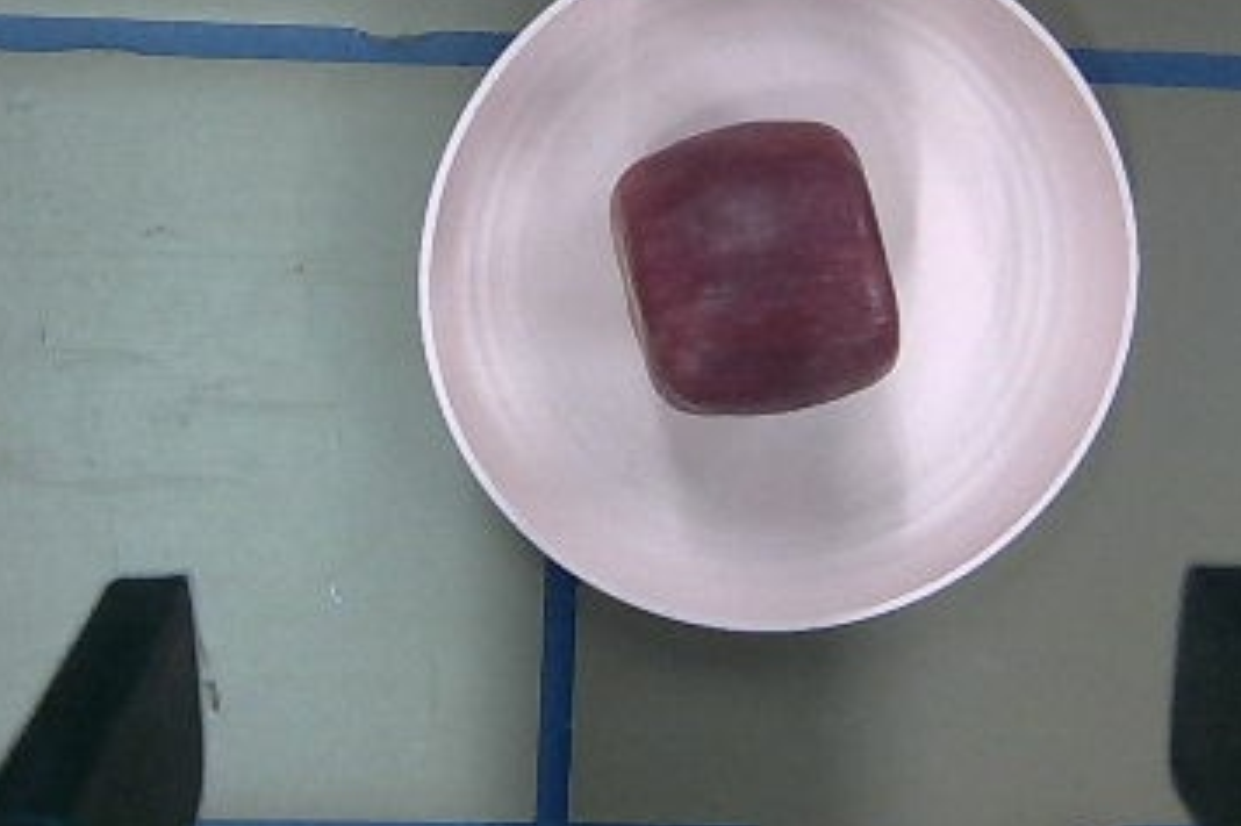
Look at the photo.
A gripper closing on the dark red apple at [751, 245] needs an opening of about 61 millimetres.
Looking at the dark red apple at [751, 245] and the wide pale pink plate at [827, 514], the one further back is the wide pale pink plate.
